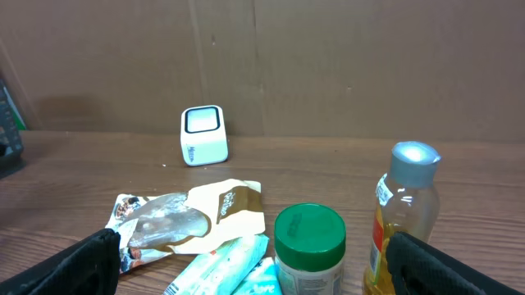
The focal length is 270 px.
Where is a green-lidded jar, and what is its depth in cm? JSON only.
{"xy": [310, 229], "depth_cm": 24.2}
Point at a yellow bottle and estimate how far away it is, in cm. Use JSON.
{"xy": [407, 201], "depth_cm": 19.9}
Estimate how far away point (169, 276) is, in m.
0.31
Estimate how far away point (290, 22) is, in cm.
54.0
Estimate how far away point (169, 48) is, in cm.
63.2
